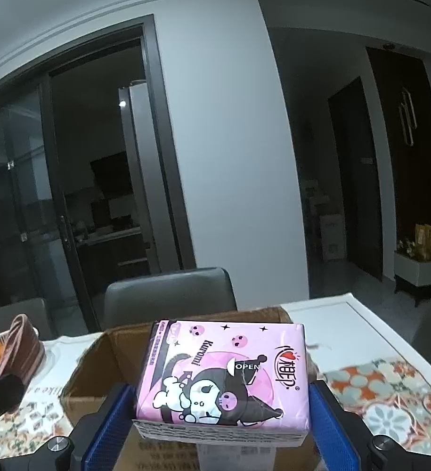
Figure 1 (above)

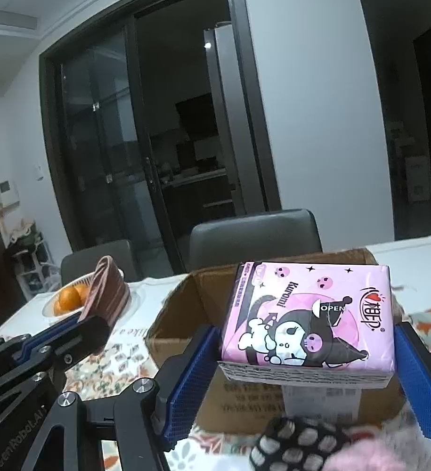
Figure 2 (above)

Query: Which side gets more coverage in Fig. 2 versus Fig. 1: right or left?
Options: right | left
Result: left
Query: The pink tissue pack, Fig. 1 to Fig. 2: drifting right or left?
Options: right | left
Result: right
